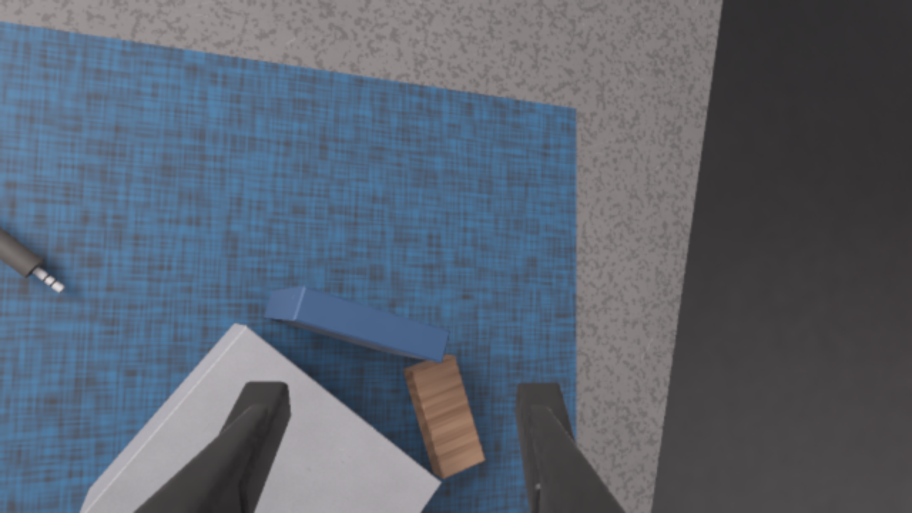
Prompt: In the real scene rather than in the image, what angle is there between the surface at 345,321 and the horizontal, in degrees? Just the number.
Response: 0

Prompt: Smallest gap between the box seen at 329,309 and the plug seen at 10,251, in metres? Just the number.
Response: 0.084

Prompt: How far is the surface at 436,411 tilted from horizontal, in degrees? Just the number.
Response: 0

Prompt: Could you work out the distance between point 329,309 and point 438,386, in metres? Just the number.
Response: 0.105

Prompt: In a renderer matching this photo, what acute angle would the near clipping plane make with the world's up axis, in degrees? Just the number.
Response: 67

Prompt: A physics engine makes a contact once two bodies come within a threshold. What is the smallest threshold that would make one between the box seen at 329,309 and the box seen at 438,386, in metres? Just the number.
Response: 0.014

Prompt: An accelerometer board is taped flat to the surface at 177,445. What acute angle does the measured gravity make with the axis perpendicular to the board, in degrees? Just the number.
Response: 0

